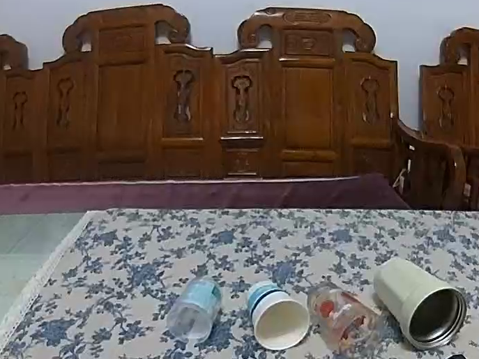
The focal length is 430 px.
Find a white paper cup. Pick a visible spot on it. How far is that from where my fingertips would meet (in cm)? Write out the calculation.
Where the fingertips would meet: pixel (264, 353), depth ~ 13.1 cm
White paper cup: pixel (279, 320), depth ~ 52.8 cm
Forward = object depth - fingertip depth = 52.8 - 13.1 = 39.7 cm
Right of the fingertips ~ 1.7 cm
Down from the fingertips ~ 6.3 cm
Total distance = sqrt(forward**2 + right**2 + down**2) = sqrt(39.7**2 + 1.7**2 + 6.3**2) = 40.2 cm
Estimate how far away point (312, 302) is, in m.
0.572
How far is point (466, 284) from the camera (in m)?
0.681
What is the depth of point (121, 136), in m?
1.544
